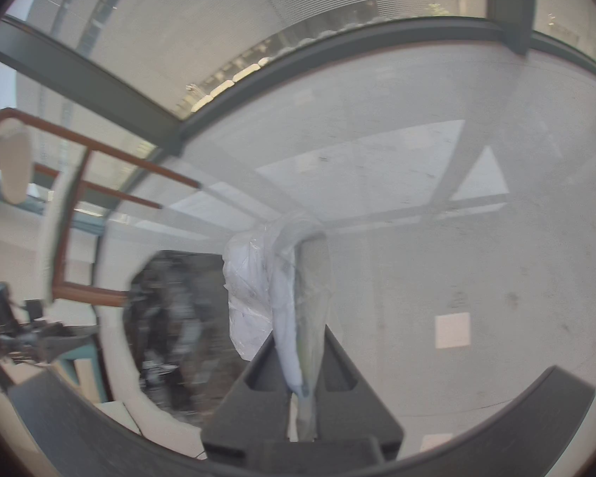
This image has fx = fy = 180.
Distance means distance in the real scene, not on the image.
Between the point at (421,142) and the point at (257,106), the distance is 0.563 metres.
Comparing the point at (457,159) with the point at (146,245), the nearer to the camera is the point at (457,159).
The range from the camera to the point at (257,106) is 0.565 metres.
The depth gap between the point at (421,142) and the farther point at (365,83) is 0.081 metres.
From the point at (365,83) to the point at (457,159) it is 0.326 metres.
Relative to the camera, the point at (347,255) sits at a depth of 0.342 metres.
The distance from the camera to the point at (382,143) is 0.341 metres.
